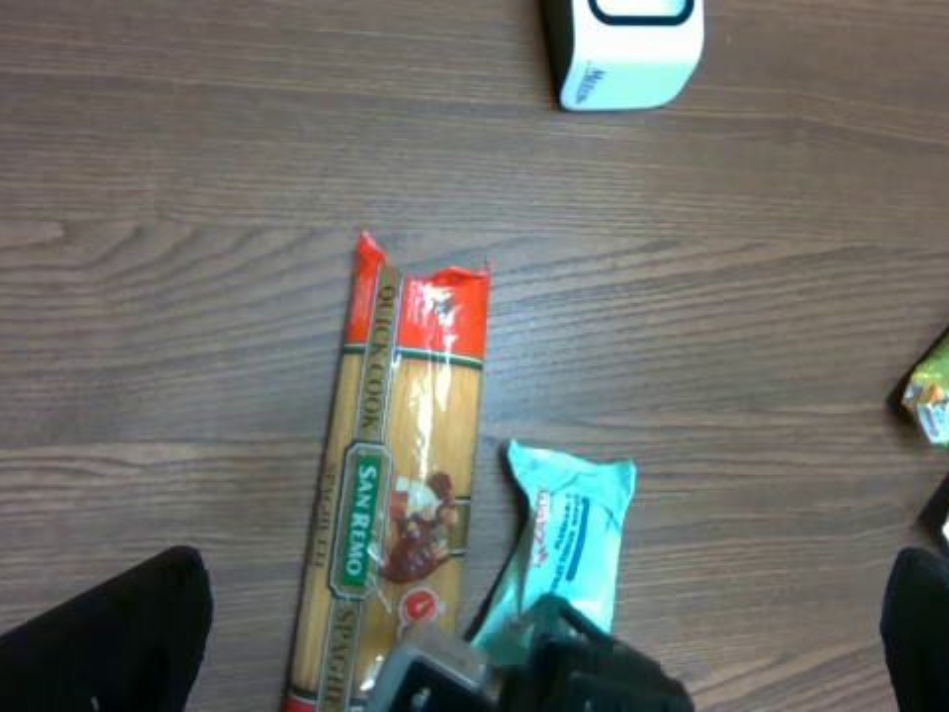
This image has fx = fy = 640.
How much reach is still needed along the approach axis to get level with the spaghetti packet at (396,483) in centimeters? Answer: 20.5 cm
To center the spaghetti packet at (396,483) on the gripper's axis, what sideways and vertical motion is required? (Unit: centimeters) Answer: left by 7.4 cm and down by 13.7 cm
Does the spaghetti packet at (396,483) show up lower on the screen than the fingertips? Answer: no
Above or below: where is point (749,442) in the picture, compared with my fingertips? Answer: above
